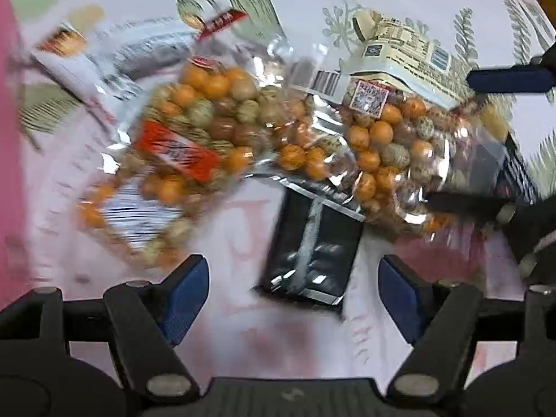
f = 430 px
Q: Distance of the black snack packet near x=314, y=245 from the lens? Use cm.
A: 25.5
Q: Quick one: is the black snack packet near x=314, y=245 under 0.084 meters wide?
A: Yep
